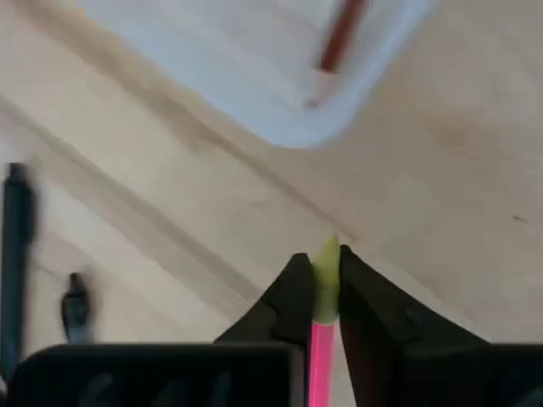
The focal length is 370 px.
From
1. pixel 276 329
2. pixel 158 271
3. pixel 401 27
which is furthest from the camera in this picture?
pixel 158 271

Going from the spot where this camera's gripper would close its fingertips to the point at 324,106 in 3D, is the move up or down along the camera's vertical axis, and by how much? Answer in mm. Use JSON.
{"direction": "up", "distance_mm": 55}

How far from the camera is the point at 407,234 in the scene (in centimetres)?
14.4

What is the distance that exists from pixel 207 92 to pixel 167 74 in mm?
18

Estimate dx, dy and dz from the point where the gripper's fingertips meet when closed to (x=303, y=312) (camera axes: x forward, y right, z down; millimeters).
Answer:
(-40, -9, 1)

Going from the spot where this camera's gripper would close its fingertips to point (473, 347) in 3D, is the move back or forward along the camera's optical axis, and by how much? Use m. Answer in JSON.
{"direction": "back", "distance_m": 0.070}

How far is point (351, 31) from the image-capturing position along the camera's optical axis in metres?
0.125

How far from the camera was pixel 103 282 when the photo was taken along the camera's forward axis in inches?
7.45

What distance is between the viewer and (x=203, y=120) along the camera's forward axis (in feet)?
0.490

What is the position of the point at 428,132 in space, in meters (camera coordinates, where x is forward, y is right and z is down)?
(0.130, 0.057, -0.026)

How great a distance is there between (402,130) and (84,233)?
154 millimetres

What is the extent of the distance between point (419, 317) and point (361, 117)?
0.086 meters

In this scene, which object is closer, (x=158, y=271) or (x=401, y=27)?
(x=401, y=27)

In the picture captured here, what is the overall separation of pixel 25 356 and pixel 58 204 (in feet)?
0.356

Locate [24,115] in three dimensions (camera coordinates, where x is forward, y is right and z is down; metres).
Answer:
(0.170, -0.112, -0.040)

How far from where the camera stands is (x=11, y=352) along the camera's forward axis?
0.218m

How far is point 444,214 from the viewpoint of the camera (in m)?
0.138

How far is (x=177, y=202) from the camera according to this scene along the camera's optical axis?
0.165 m

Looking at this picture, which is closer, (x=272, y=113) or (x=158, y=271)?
(x=272, y=113)

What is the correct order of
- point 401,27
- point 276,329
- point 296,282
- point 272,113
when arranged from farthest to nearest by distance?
point 272,113, point 401,27, point 296,282, point 276,329

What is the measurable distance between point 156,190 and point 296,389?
138 millimetres

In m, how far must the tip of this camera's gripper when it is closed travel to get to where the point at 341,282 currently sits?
0.019

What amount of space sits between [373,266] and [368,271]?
65mm

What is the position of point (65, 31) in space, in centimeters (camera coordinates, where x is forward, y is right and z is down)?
(15.2, -8.4, -7.0)

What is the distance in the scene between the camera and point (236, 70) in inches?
5.47

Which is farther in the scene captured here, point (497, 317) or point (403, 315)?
point (497, 317)

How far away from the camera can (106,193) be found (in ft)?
0.564
